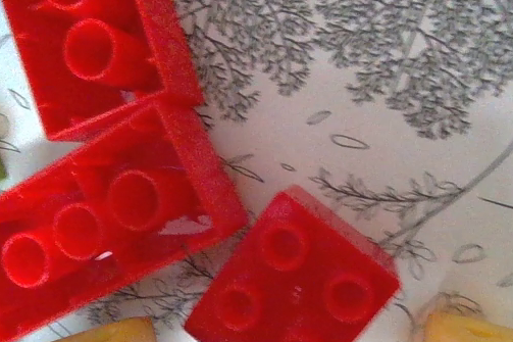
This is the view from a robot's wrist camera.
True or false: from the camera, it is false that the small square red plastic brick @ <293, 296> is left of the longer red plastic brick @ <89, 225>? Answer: True.
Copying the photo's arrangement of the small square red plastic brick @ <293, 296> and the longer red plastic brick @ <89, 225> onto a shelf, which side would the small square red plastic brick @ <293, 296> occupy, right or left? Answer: Right.
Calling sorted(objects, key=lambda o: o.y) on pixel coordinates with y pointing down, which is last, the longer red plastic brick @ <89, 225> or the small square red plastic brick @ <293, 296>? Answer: The small square red plastic brick.
